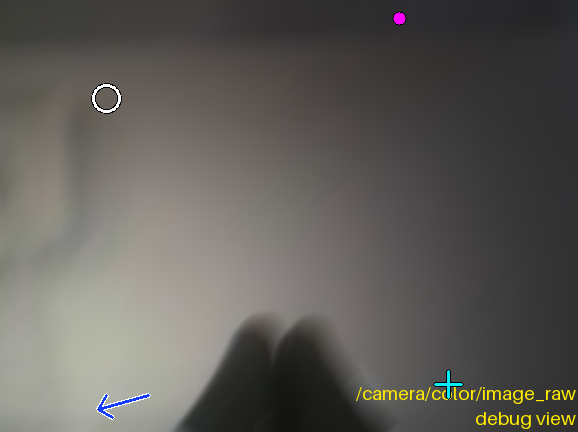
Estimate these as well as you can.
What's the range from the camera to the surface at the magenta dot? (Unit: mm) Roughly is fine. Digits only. 771
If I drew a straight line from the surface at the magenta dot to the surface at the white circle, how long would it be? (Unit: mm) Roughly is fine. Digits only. 316
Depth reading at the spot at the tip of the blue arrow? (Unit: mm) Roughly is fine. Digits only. 362
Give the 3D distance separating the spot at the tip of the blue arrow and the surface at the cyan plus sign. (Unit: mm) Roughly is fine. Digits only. 172
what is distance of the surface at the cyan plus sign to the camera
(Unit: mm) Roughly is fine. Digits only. 359
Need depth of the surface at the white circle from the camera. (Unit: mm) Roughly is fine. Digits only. 700
